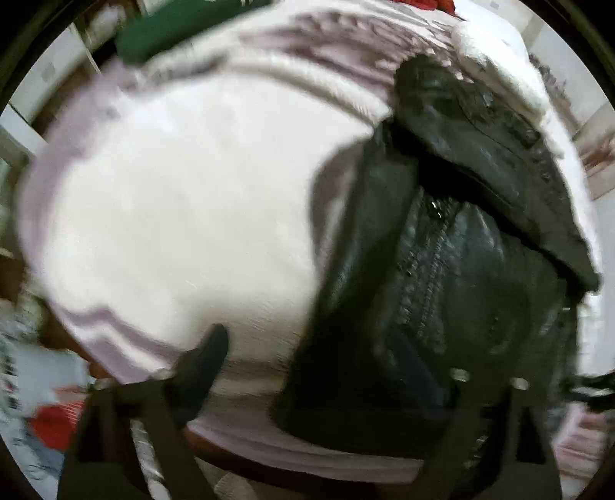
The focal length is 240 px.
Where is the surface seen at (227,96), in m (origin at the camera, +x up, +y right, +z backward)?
(0.181, -0.089, -0.202)

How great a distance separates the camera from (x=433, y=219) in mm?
181

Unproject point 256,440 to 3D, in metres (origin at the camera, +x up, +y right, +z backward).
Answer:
(-0.142, -0.041, -0.143)

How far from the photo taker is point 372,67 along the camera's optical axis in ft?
0.760

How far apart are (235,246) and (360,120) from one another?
0.171 meters

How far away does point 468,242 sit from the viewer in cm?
18.2

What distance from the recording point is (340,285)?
155 mm

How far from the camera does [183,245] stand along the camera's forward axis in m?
0.171

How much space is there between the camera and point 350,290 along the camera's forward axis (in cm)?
15.5

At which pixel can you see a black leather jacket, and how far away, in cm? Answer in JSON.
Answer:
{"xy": [461, 239], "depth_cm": 18.2}

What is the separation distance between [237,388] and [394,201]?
7.39 inches

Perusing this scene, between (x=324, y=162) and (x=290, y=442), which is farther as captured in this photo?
(x=324, y=162)

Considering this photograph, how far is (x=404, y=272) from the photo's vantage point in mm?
167

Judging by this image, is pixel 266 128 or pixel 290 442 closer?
pixel 290 442

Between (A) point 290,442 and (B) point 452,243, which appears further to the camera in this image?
(B) point 452,243

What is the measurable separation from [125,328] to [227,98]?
0.828 feet

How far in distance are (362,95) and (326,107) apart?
53 millimetres

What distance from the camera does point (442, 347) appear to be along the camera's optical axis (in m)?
0.156

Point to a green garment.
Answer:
[180,27]
